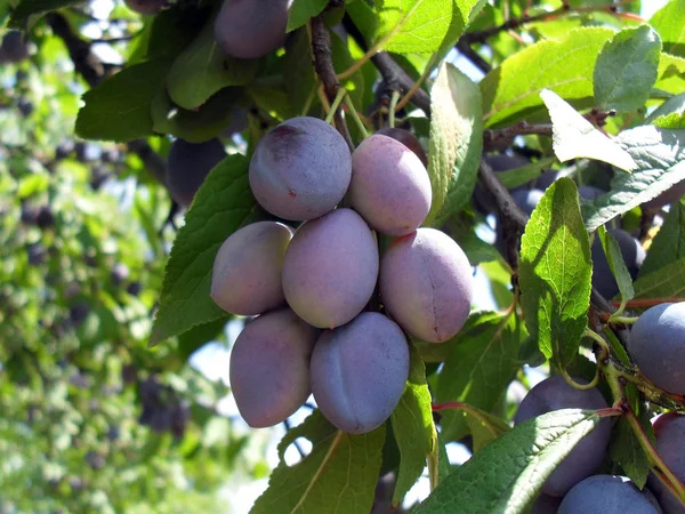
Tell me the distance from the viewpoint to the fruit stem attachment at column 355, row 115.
Roughly 17.0 in from the viewpoint.

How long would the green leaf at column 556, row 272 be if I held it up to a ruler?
Maybe 2.4 in.

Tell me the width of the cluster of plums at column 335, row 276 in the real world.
My estimate is 3.6 in.

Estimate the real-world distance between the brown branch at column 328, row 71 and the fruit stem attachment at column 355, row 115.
The distance is about 1.2 in.

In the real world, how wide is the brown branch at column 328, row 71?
Something like 0.3 in.

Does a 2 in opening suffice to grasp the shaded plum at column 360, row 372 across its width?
yes

